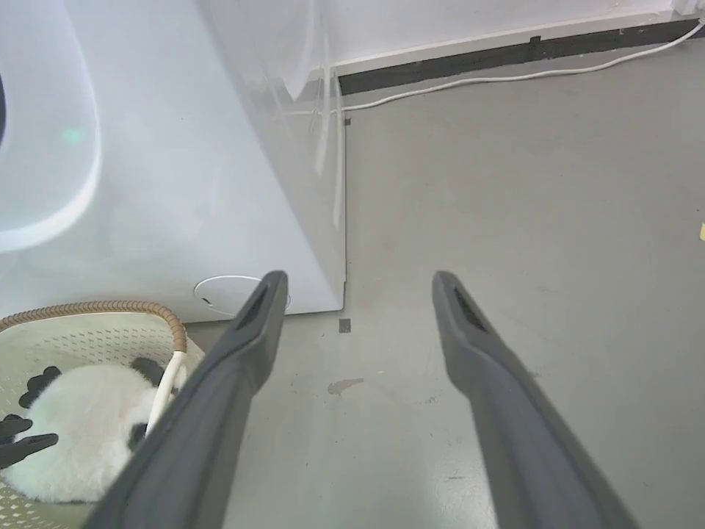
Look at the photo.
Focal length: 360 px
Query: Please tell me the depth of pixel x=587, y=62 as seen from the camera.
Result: roughly 680 millimeters
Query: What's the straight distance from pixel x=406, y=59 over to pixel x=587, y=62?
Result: roughly 352 millimeters
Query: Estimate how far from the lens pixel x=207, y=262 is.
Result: roughly 368 millimeters
